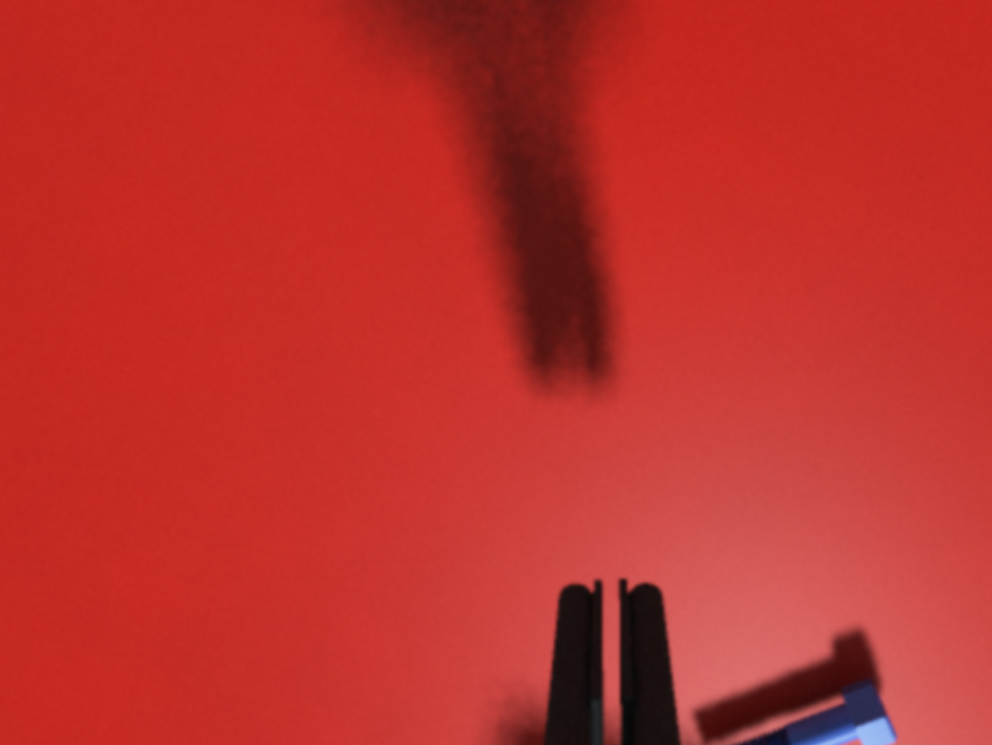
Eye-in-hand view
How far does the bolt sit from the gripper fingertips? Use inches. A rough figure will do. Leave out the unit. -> 2
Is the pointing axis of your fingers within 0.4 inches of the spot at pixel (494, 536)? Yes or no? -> No.
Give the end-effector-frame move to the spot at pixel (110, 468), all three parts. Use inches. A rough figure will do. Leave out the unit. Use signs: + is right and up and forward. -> -3, 0, 1
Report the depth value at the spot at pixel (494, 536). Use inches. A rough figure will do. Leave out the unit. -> 6
